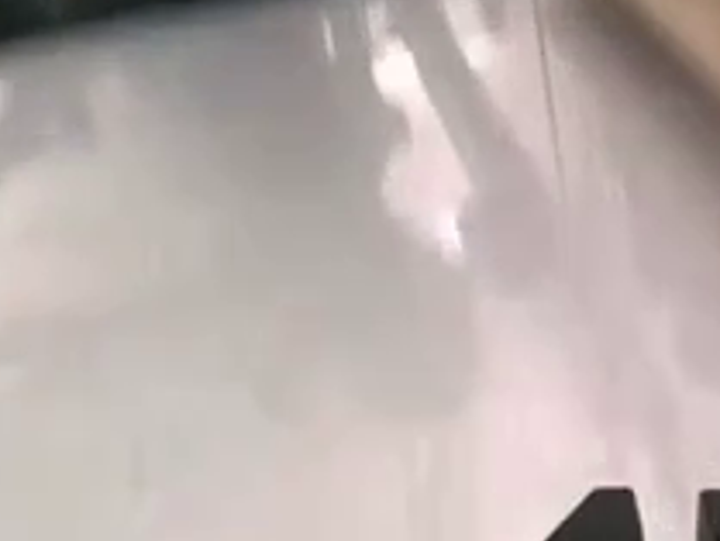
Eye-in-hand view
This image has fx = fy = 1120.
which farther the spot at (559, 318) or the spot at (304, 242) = spot at (304, 242)
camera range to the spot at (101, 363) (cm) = 39.6
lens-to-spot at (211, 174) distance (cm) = 50.9
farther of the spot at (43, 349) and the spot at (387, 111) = spot at (387, 111)
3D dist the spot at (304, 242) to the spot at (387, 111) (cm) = 11.5
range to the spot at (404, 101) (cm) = 53.6
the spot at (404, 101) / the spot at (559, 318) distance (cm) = 20.8
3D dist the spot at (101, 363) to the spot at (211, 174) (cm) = 13.7
